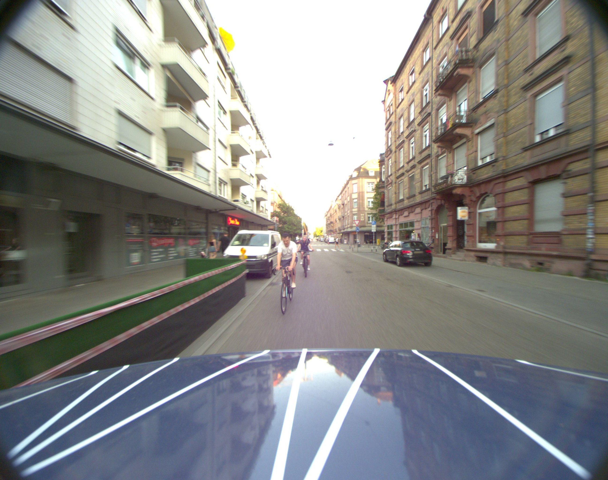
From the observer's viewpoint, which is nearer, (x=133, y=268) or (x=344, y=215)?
(x=133, y=268)

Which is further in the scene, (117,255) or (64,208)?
(117,255)

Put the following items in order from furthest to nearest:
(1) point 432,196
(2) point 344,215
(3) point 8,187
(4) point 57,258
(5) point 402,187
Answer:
1. (2) point 344,215
2. (5) point 402,187
3. (1) point 432,196
4. (4) point 57,258
5. (3) point 8,187

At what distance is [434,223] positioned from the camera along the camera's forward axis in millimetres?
16185

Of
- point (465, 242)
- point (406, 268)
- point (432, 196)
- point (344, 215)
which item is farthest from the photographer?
point (344, 215)

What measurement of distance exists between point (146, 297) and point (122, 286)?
1.87 meters

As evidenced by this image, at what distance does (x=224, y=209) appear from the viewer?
14317 millimetres

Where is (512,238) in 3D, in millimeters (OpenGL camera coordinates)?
(9744, 196, -10054)

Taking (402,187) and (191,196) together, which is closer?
(191,196)

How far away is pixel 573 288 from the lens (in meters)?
6.55

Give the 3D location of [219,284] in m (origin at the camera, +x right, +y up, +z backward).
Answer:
(-1.70, -0.84, -4.25)

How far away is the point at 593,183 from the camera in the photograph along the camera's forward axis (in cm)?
706

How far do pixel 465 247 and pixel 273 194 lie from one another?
54.3 metres

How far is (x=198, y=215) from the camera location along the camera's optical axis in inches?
516

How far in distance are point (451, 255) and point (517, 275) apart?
5.35 m

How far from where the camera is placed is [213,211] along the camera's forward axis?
47.9 feet

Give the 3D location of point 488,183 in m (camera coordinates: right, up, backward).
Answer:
(9.58, 3.07, -11.14)

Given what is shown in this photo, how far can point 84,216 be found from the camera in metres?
6.58

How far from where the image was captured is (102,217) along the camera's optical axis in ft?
23.4

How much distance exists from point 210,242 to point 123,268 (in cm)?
447

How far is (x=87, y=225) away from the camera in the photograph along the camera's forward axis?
7049mm

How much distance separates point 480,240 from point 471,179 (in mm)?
3543

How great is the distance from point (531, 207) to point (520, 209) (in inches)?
17.6
